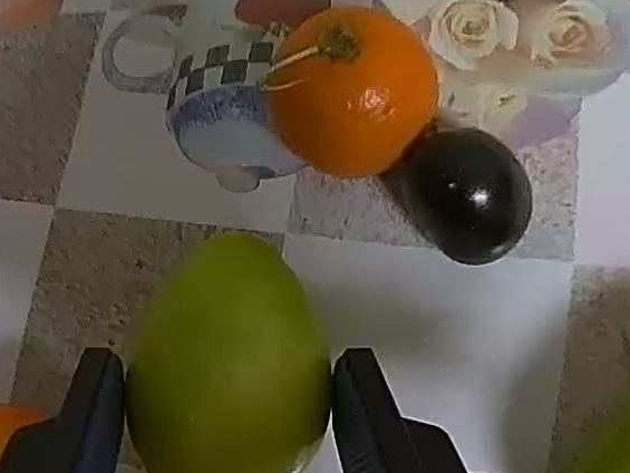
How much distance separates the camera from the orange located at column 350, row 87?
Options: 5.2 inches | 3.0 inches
5.2 inches
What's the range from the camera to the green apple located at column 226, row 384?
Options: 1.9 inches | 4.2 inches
4.2 inches
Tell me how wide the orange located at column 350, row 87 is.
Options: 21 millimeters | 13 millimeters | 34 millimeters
34 millimeters
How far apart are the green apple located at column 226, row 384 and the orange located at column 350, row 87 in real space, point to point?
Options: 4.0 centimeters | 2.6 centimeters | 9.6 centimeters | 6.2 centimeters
6.2 centimeters
